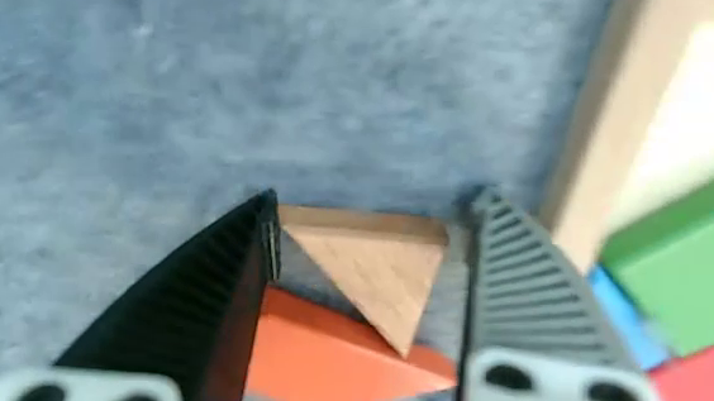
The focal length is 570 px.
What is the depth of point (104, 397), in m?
0.072
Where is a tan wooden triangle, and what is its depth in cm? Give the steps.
Location: (372, 267)
Edges: (337, 287), (415, 215)
Size in the image = √((415 - 337)² + (287 - 215)²) = 106 px
True size ≈ 2.2 cm
Depth = focal length × true size / size in the image = 570 × 2.2 / 106 = 11.8 cm
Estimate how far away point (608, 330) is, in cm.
8.3
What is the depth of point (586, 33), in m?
0.098
